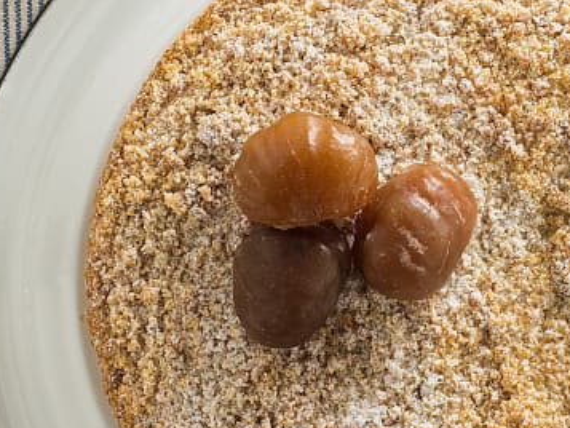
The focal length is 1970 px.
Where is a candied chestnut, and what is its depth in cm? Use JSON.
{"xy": [304, 171], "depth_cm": 44.4}
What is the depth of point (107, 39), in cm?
50.2
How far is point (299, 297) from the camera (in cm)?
44.9
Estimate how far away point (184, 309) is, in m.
0.472
